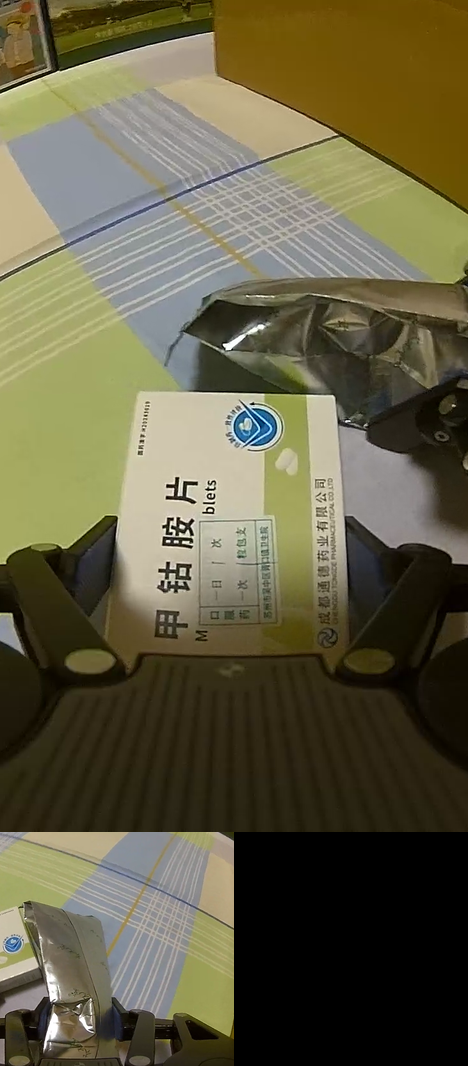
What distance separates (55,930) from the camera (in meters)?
0.12

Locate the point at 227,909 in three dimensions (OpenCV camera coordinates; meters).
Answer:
(0.165, -0.057, 0.268)

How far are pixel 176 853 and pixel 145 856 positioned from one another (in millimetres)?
64

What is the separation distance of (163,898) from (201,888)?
0.07 meters

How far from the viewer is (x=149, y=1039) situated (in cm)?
7.3

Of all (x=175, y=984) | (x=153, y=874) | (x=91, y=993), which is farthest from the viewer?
(x=153, y=874)

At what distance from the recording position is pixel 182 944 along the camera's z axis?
0.22 metres

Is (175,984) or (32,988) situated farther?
(175,984)

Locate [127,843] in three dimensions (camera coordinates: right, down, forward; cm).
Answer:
(2.4, -17.0, 30.2)

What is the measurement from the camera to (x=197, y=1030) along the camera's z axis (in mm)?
78

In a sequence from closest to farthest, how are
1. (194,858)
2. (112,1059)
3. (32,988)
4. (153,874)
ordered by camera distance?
(112,1059), (32,988), (153,874), (194,858)

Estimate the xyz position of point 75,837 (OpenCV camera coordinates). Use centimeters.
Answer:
(-5.9, -18.0, 29.2)

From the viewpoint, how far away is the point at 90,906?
22.6 centimetres

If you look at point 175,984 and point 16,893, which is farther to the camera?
point 16,893

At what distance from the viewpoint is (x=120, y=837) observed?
1.014 feet

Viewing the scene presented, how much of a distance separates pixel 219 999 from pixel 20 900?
0.25 metres

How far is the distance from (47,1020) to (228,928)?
0.25 metres

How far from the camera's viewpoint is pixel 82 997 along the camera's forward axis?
0.10 meters

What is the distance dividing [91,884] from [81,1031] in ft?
0.64

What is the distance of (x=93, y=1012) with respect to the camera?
9.9 centimetres

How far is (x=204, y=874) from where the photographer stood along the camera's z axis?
0.30 meters

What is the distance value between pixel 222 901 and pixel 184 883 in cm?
6.5
